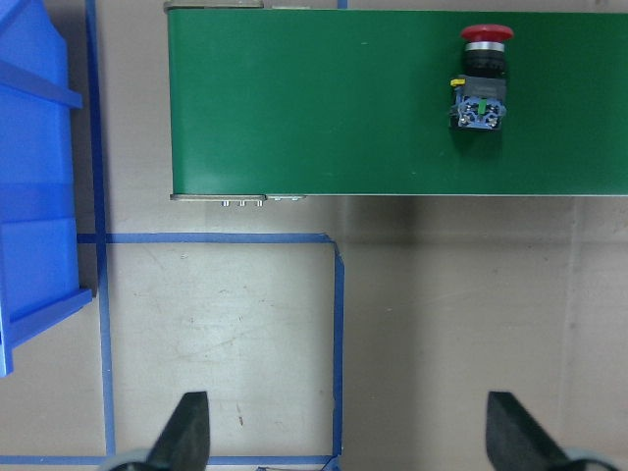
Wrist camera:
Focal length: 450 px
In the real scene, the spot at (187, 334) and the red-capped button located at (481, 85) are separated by 361 millimeters, point to point.
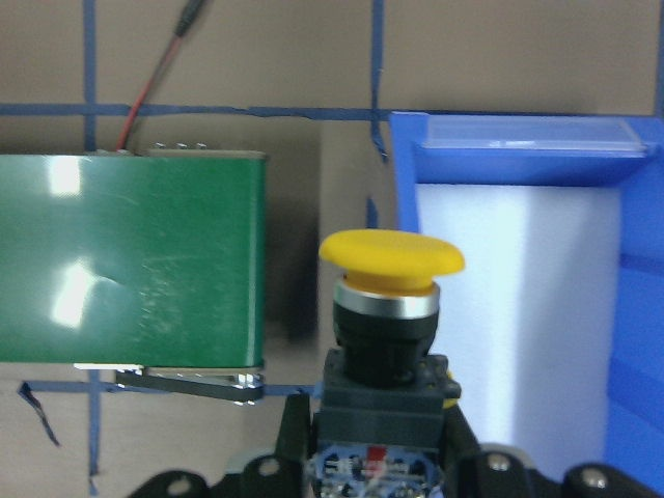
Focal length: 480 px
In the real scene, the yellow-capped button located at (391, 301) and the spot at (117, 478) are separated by 412 millimeters, point to point.
